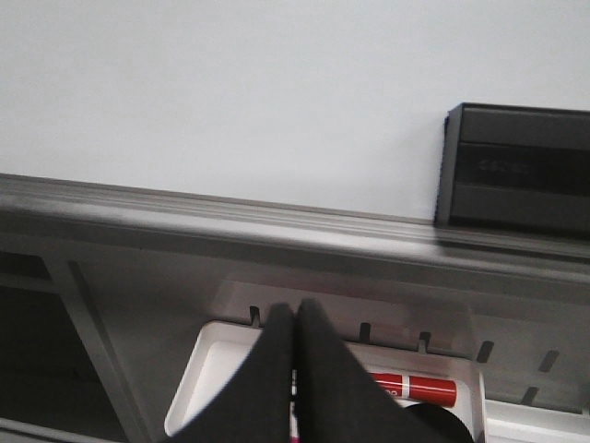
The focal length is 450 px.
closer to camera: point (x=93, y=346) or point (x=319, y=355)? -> When point (x=93, y=346) and point (x=319, y=355) are compared by distance to the camera, the closer is point (x=319, y=355).
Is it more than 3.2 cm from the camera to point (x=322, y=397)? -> Yep
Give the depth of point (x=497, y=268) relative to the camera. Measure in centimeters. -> Relative to the camera, point (x=497, y=268) sits at a depth of 20.4 cm.
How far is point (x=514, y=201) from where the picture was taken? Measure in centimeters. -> In camera coordinates, point (x=514, y=201) has a depth of 19.7 cm.
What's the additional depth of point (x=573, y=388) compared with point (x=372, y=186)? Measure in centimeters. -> Relative to point (x=372, y=186), point (x=573, y=388) is further back by 11.1 cm.
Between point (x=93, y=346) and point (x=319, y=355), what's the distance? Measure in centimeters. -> Going straight from point (x=93, y=346) to point (x=319, y=355) covers 37.9 cm.
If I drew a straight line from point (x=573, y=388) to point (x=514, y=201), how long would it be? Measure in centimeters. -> From point (x=573, y=388) to point (x=514, y=201) it is 22.6 cm.
